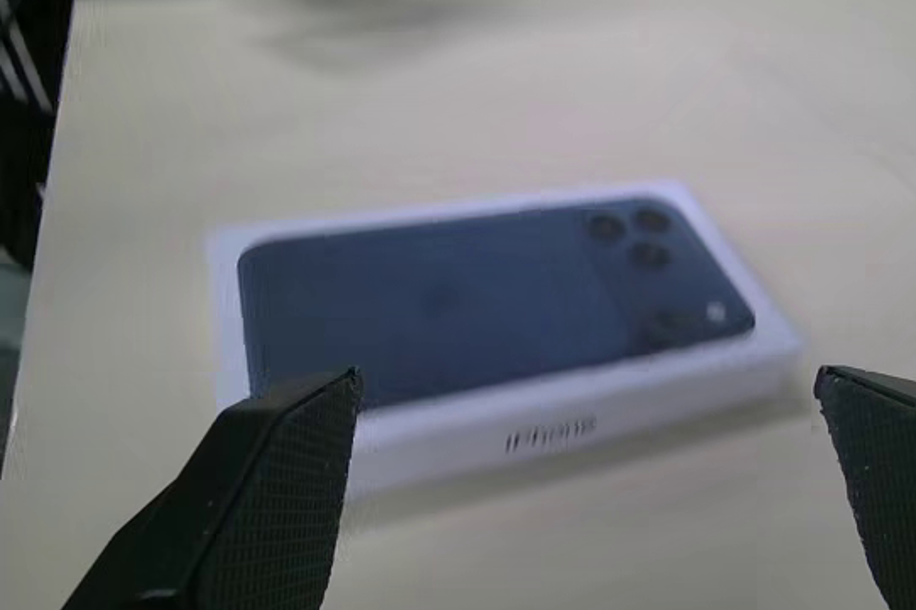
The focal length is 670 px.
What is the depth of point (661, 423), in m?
0.204
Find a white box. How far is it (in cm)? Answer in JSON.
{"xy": [512, 421], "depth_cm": 18.8}
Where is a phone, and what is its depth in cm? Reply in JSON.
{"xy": [614, 264], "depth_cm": 23.5}
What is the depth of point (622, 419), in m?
0.200
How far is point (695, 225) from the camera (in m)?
0.250
